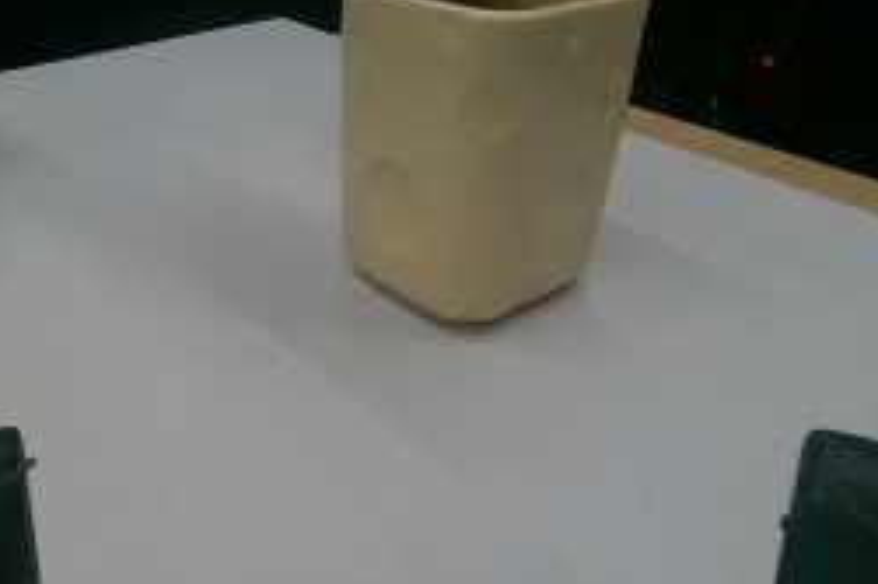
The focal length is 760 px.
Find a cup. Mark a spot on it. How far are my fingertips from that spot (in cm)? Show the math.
Where the fingertips would meet: pixel (398, 446), depth ≈ 11.2 cm
Cup: pixel (491, 141), depth ≈ 23.5 cm
Forward = object depth - fingertip depth = 23.5 - 11.2 = 12.3 cm
Right of the fingertips ≈ 3.9 cm
Down from the fingertips ≈ -8.7 cm
Distance = √(forward² + right² + down²) = √(12.3² + 3.9² + (-8.7)²) = 15.6 cm
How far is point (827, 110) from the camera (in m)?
1.55
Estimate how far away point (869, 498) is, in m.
0.07
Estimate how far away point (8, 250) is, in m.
0.34
